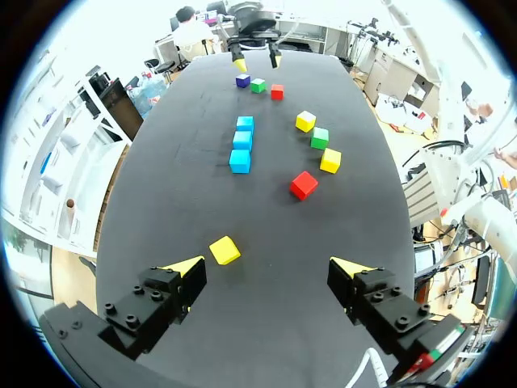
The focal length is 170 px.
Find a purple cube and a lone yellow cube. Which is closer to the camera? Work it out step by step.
Purple cube: at (241, 80), depth ≈ 39.4 cm
Lone yellow cube: at (224, 250), depth ≈ 22.1 cm
Comparison: 22.1 < 39.4
Closer to the camera: lone yellow cube
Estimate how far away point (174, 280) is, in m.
0.066
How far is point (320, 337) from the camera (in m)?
0.187
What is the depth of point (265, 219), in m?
0.267
